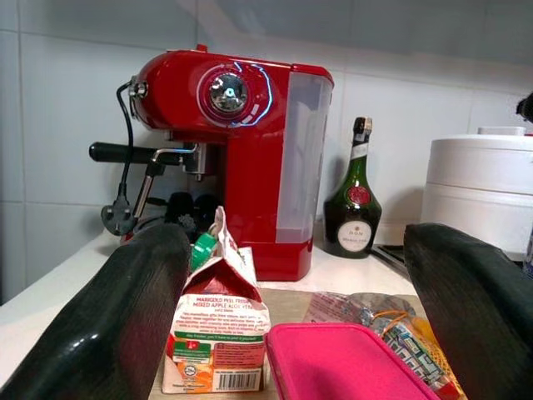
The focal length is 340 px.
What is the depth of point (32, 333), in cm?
27.6
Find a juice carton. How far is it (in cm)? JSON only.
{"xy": [217, 330], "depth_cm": 21.1}
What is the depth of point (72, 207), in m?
0.610
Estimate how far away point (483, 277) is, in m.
0.065
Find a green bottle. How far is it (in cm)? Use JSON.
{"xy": [353, 204], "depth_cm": 57.1}
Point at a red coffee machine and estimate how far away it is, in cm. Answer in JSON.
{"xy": [224, 158], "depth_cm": 43.6}
